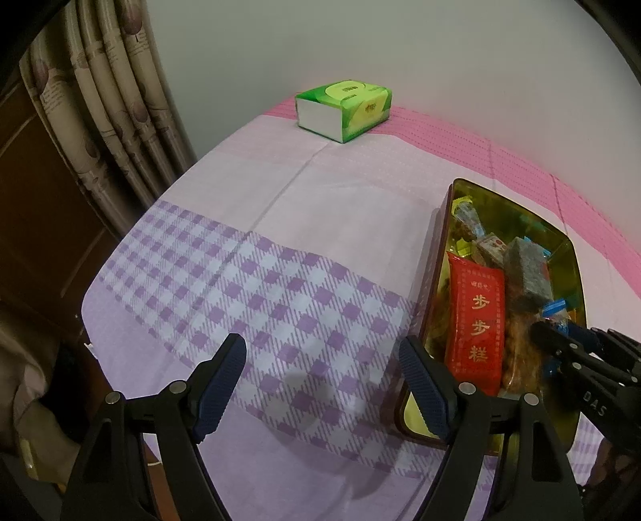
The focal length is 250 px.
Compute the depth of pixel (222, 162) in camera coordinates. In mm, please.
Answer:
That's 317mm.
Pixel (527, 280) is how far from pixel (480, 124)? In mm, please.
Answer:
It's about 381mm.
Okay, how far behind pixel (406, 443) does pixel (480, 124) sit? In mm, please.
Answer:
Roughly 198mm farther from the camera.
In this picture, how far from the camera is pixel (527, 280)? In mm, please.
Answer:
141mm.
Where along the depth axis is pixel (208, 194), counting from the camera? In mm, please.
Answer:
281mm or so.
Give me the depth of pixel (412, 366). In mm, please.
Answer:
Roughly 97mm.
Pixel (412, 366) and pixel (485, 311): distance? In mm, please.
Answer:
My estimate is 106mm.
What's the camera depth reading for pixel (485, 311)? In mm, please.
Answer:
It's 158mm away.
